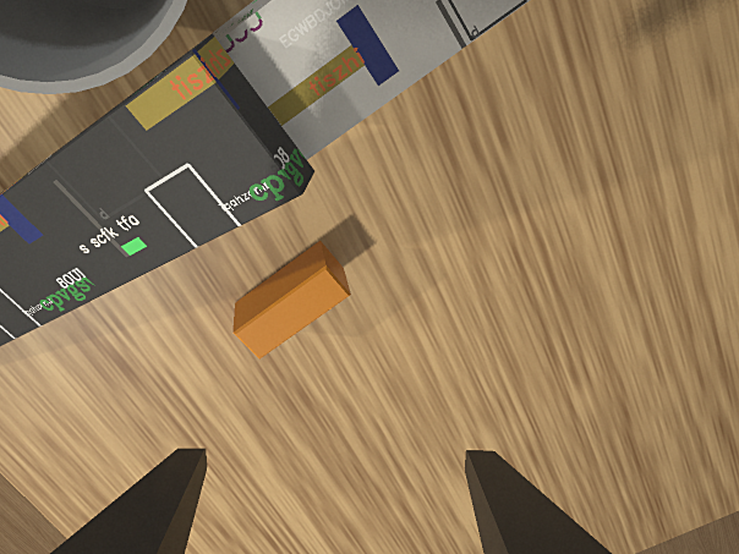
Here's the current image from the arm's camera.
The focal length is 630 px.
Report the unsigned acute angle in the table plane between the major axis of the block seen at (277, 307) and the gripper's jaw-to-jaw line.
36 deg.
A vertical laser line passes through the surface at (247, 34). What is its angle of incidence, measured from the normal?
0 deg.
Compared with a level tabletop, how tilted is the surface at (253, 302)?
90 deg.
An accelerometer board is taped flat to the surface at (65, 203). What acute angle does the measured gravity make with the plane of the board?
65 deg.
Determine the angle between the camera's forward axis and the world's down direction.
28 deg.
